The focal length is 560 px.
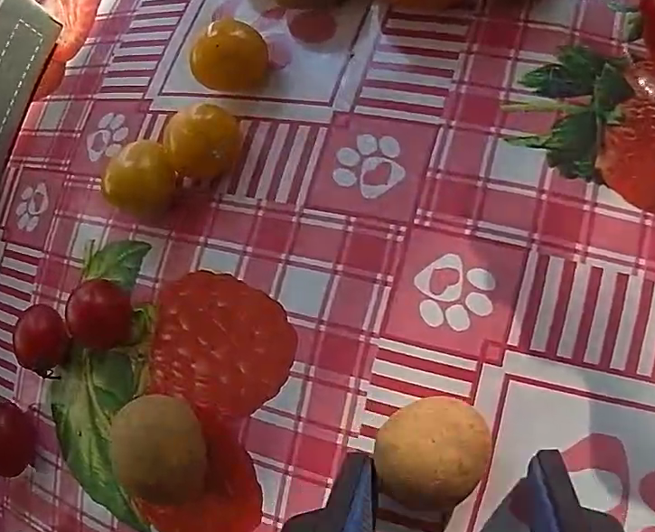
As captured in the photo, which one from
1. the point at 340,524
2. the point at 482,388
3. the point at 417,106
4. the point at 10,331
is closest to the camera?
the point at 340,524

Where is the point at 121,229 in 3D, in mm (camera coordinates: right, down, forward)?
(-67, -13, 171)

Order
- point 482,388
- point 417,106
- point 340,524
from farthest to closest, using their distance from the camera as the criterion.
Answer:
point 417,106 > point 482,388 > point 340,524

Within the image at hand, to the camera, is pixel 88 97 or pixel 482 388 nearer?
pixel 482 388

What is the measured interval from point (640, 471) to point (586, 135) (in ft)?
0.282

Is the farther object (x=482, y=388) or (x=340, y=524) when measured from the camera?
(x=482, y=388)

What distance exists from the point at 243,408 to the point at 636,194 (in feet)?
0.380

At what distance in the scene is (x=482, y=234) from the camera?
132 mm

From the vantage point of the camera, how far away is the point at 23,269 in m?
0.185

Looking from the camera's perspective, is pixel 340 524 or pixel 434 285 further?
pixel 434 285

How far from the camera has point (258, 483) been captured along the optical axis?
137 millimetres

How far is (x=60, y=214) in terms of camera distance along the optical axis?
0.601ft

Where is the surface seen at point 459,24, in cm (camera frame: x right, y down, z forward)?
(3.5, -7.2, 14.9)

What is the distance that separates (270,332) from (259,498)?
0.143 ft

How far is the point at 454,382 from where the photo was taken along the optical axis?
0.416 ft

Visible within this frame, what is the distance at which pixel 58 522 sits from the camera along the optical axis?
15.9 cm

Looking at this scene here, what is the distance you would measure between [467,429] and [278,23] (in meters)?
0.137

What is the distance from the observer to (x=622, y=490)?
0.354ft

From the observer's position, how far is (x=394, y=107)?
14.9 cm

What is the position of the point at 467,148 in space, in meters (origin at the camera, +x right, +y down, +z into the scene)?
(0.035, -0.031, 0.139)

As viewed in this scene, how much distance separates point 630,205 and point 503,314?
43mm

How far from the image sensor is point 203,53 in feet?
0.502

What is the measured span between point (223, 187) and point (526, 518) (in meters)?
0.121
